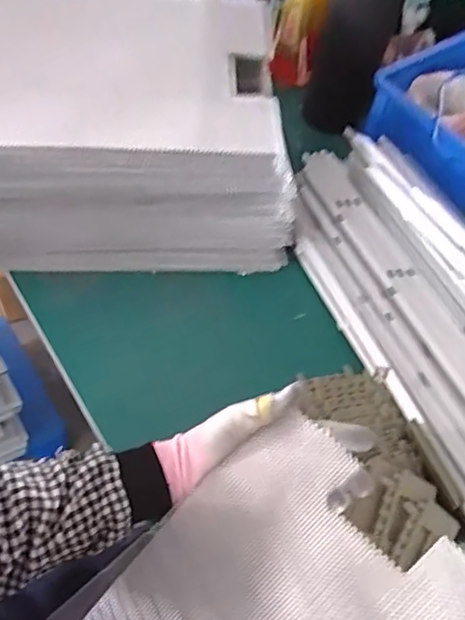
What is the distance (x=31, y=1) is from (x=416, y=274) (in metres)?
0.53

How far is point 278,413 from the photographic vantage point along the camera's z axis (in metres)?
0.49

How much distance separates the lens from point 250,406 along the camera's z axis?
476 mm

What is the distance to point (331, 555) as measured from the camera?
44.3 centimetres

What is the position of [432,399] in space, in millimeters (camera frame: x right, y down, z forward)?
(196, 93, 575)

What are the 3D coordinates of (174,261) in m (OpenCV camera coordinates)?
(-0.069, -0.050, 0.666)

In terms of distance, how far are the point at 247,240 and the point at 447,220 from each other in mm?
207

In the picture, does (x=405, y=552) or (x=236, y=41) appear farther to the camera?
(x=236, y=41)

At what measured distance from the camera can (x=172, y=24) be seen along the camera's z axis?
2.313 feet

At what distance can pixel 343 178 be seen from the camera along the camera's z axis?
749mm

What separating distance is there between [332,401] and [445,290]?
17.9cm

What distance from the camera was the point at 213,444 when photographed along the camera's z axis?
470 millimetres

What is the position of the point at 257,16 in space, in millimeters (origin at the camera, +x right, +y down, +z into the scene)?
(23, -328, 725)

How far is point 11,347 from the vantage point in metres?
1.45

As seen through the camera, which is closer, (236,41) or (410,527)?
(410,527)

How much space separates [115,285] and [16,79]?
0.24 m

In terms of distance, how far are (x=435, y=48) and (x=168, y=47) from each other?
1.254 feet

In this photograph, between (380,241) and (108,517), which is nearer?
(108,517)

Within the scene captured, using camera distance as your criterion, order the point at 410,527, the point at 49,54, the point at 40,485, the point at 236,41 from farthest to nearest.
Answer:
the point at 236,41, the point at 49,54, the point at 410,527, the point at 40,485

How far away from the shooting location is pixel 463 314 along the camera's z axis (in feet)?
2.02

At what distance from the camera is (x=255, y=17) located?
72.3 centimetres

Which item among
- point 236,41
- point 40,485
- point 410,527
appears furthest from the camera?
point 236,41

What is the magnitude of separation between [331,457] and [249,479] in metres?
0.07
